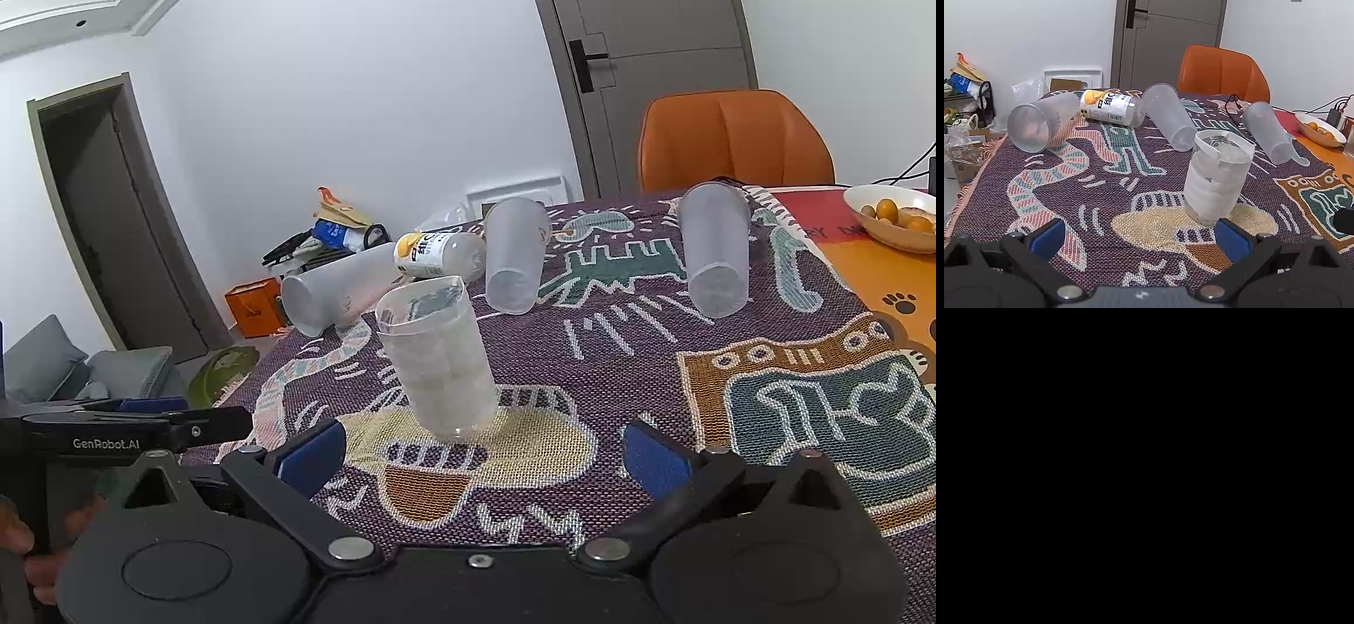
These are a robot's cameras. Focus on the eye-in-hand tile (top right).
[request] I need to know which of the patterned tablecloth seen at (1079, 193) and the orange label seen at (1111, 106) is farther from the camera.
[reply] orange label
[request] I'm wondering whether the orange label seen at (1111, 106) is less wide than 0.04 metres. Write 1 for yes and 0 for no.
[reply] 0
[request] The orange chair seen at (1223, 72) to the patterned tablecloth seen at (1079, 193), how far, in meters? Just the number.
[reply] 0.956
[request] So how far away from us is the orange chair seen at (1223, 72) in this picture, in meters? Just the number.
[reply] 1.015
